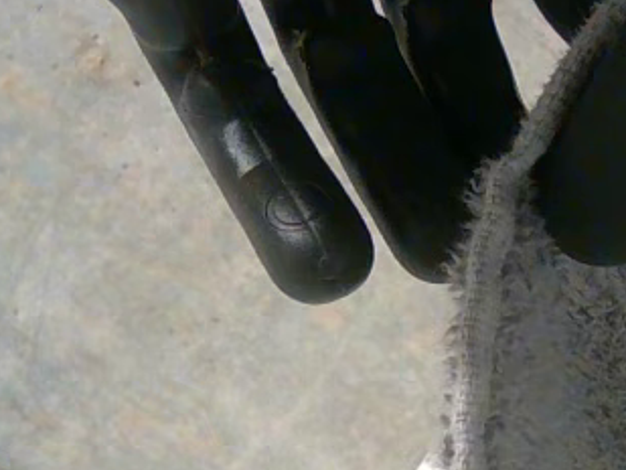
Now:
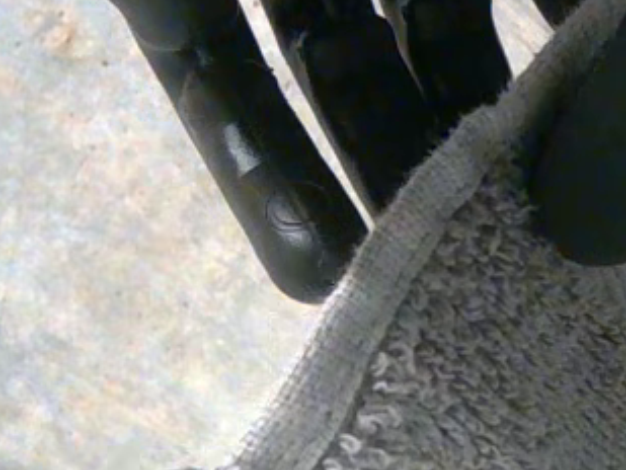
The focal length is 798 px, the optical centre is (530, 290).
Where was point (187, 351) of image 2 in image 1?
[217, 366]
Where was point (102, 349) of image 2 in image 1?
[135, 365]
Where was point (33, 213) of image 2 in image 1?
[68, 232]
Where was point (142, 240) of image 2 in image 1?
[174, 256]
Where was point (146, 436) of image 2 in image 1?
[178, 451]
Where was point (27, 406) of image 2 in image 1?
[62, 421]
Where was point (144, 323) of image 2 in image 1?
[176, 338]
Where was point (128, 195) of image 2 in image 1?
[160, 212]
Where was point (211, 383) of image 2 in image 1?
[241, 398]
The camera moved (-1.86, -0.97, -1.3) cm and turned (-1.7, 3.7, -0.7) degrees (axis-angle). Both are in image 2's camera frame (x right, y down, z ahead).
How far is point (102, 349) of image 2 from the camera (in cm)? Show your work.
In image 1: (135, 365)
Lens distortion: small
Corrected for the turn = (135, 365) rotated by (1.7, -3.7, 0.7) degrees = (69, 338)
Disparity in x = 69 - 102 = -33 px
Pixels from centre = 69 - 530 = -461 px
Depth = (focal length * move right - pixels from centre * move ahead) / disparity = (798 * (-1.86) - (-461) * (-1.3)) / (-33) = (-1484.28 - 599.3) / (-33) = -2083.58 / (-33) = 63.1 cm
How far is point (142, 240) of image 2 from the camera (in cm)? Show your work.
In image 1: (174, 256)
Lens distortion: small
Corrected for the turn = (174, 256) rotated by (1.7, -3.7, 0.7) degrees = (110, 226)
Disparity in x = 110 - 142 = -32 px
Pixels from centre = 110 - 530 = -420 px
Depth = (focal length * move right - pixels from centre * move ahead) / disparity = (798 * (-1.86) - (-420) * (-1.3)) / (-32) = (-1484.28 - 546) / (-32) = -2030.28 / (-32) = 63.4 cm
